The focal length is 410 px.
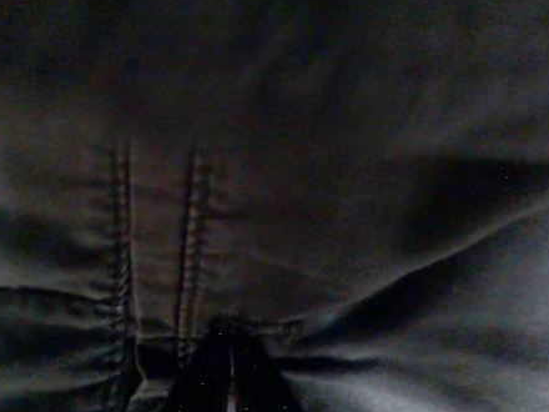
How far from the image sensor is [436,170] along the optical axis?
9.5 centimetres

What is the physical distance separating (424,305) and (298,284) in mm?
32

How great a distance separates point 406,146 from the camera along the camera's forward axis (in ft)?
0.30

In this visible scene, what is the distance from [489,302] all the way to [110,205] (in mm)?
94

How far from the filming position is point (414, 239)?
3.88 inches

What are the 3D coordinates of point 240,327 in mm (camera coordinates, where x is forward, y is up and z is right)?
(100, -30, -9)

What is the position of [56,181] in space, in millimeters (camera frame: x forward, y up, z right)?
(88, 6, -50)

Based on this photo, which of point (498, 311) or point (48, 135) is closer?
point (48, 135)

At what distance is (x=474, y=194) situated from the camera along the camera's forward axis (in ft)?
0.32

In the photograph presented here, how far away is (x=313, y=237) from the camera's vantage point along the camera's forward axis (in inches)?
3.75

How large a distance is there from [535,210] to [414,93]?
4.0 centimetres

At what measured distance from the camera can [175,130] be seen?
0.08 m

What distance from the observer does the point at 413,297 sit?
10.3cm

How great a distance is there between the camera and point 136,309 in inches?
3.83

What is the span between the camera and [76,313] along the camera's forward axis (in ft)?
0.33

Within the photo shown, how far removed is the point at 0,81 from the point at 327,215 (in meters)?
0.08

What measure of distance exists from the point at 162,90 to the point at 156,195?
0.02m

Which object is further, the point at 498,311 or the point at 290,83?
the point at 498,311

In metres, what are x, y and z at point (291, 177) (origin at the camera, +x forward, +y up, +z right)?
(0.090, 0.006, 0.003)
